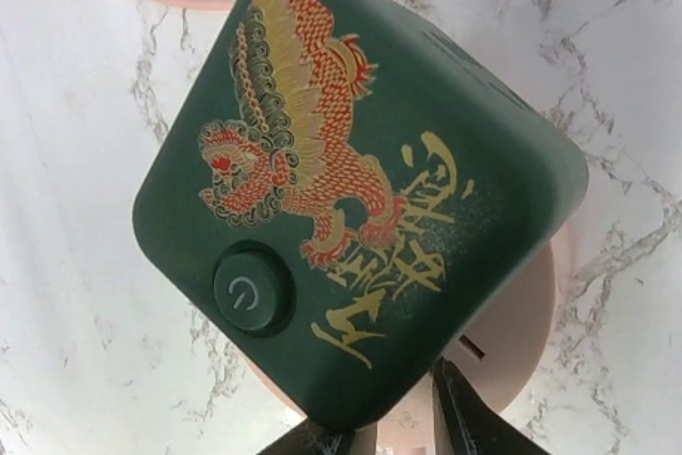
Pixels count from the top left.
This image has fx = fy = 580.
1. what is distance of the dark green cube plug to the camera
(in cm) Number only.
8.2
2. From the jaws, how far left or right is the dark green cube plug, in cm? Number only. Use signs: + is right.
-0.7
